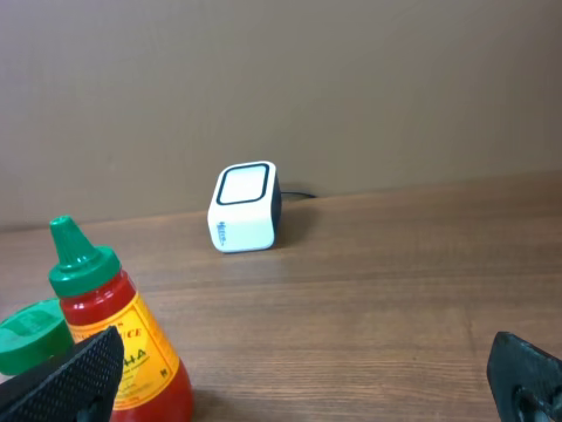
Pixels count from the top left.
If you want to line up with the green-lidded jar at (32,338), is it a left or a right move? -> left
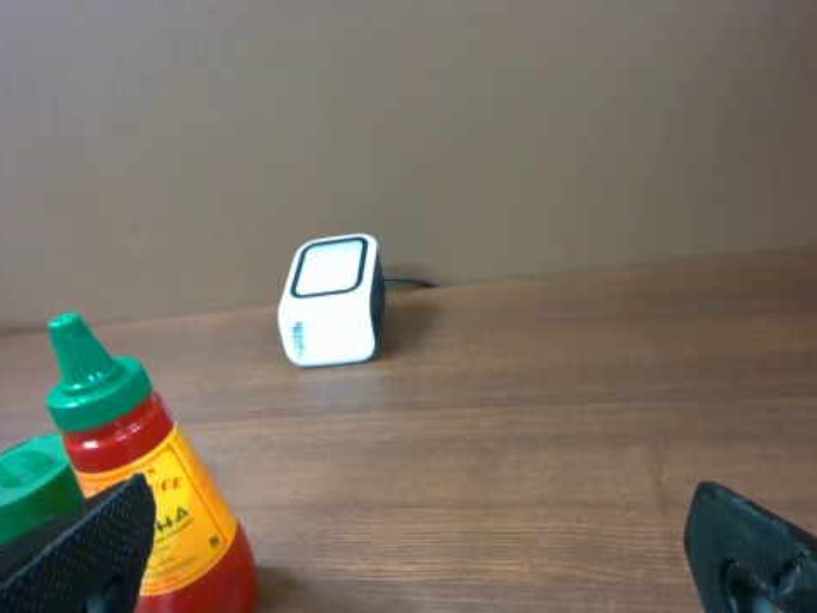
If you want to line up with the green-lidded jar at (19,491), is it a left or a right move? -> left
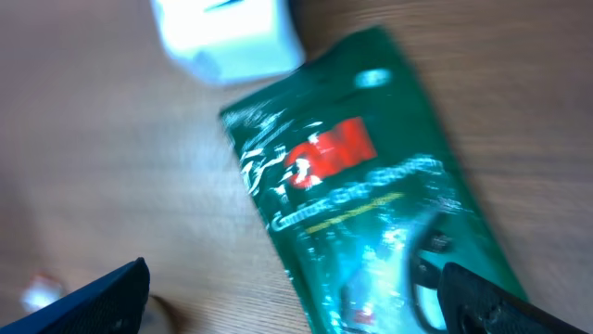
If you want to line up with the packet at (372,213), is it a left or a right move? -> right
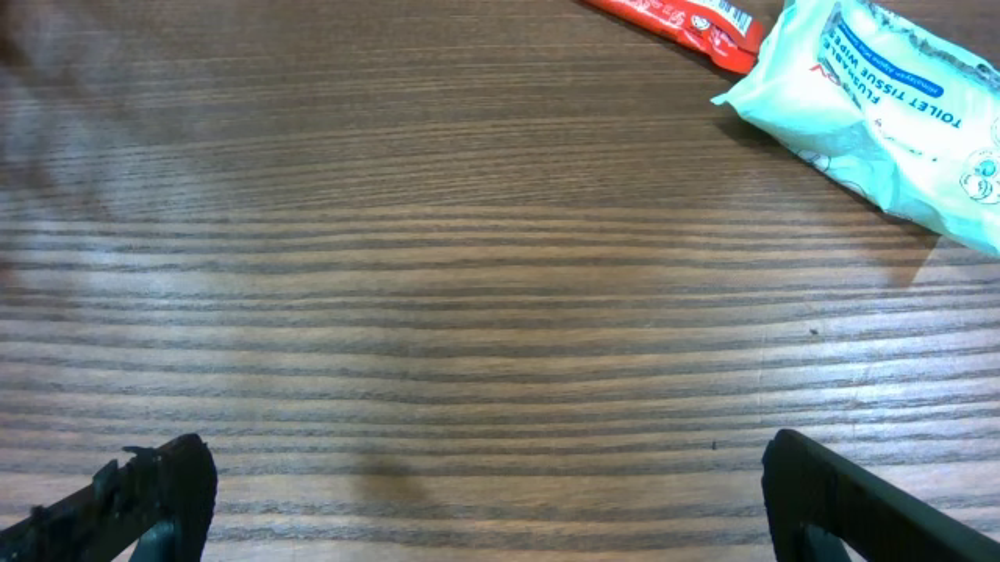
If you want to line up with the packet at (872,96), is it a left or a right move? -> right
